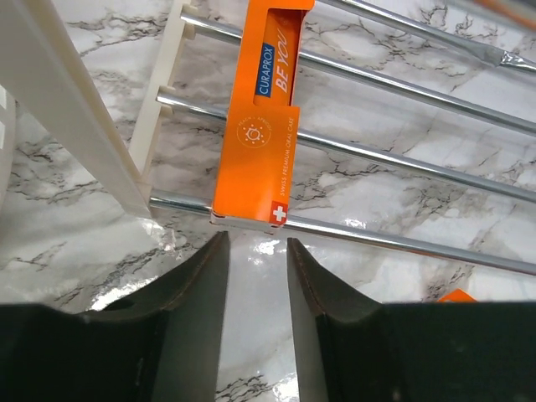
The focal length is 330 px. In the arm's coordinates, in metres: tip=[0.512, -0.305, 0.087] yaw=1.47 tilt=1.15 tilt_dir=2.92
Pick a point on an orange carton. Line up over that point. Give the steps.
Orange carton: pixel (252, 196)
Spot straight below the gripper: (236, 259)
Gap right in the picture ≈ -0.002 m
Gap up in the picture ≈ 0.023 m
Picture right, in the arm's axes = (cos(yaw), sin(yaw)) = (cos(1.47), sin(1.47)) = (0.101, 0.995)
Picture up, in the arm's axes = (-sin(yaw), cos(yaw)) = (-0.995, 0.101)
Move = gap right × picture right + gap up × picture up = -0.002 × (0.101, 0.995) + 0.023 × (-0.995, 0.101) = (-0.023, 0.000) m
New position = tip + move = (0.512, -0.305) + (-0.023, 0.000) = (0.489, -0.305) m
Distance to move = √((-0.023)² + 0.000²) = 0.023 m
Lined up before moving (within 0.02 m)? 0.023 ≥ 0.02, so no
